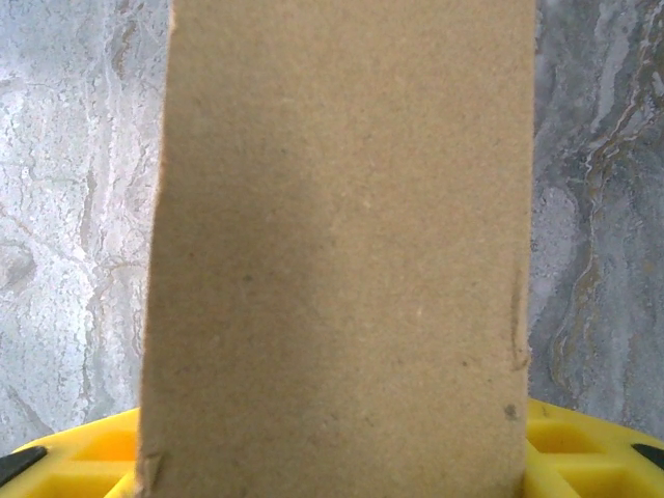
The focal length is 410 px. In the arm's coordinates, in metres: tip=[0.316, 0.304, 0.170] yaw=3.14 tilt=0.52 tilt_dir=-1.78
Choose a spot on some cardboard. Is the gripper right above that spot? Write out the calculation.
Cardboard: pixel (337, 352)
Going straight down, the gripper lands at: (337, 402)
Offset right in the picture ~ -0.004 m
Offset up in the picture ~ 0.019 m
Picture right, in the arm's axes = (cos(yaw), sin(yaw)) = (cos(3.14), sin(3.14)) = (-1.000, 0.002)
Picture up, in the arm's axes = (-sin(yaw), cos(yaw)) = (-0.002, -1.000)
Move = offset right * picture right + offset up * picture up = -0.004 * (-1.000, 0.002) + 0.019 * (-0.002, -1.000) = (0.004, -0.019) m
Target = tip + move = (0.316, 0.304) + (0.004, -0.019) = (0.320, 0.285) m
Distance to move = sqrt(0.004**2 + (-0.019)**2) = 0.019 m
Lined up (within 0.02 m)? 0.019 < 0.02, so yes
